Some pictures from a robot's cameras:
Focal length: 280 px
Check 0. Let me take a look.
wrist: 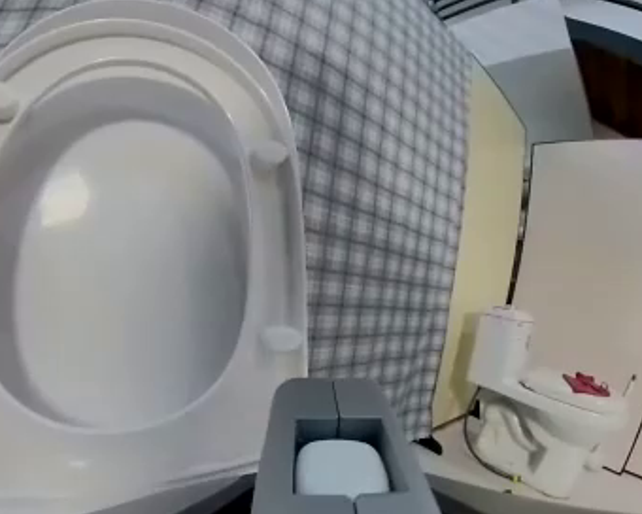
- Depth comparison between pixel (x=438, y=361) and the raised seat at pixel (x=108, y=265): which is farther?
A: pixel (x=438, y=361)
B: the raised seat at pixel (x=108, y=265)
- A
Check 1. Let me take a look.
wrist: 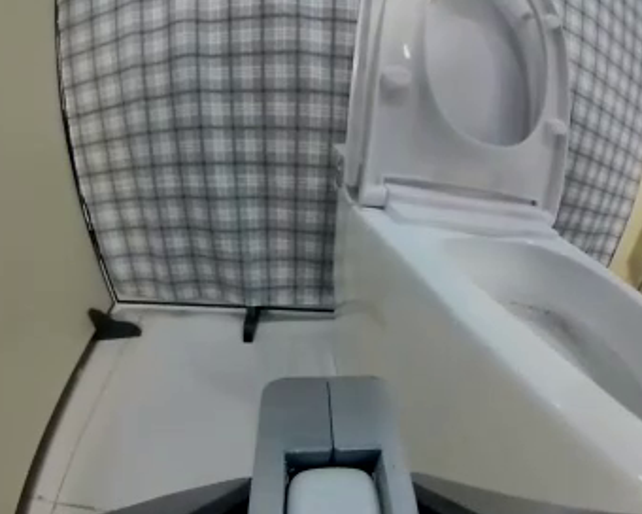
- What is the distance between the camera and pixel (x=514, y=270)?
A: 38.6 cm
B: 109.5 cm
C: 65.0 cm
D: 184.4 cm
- A
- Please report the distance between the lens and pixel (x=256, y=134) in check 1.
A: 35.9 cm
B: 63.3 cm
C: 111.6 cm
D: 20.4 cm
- B
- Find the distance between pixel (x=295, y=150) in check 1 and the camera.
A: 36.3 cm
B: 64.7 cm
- B
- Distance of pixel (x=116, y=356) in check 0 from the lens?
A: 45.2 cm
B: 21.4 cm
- B
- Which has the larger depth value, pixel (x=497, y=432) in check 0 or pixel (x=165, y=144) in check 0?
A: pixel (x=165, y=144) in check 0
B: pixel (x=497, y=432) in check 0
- B
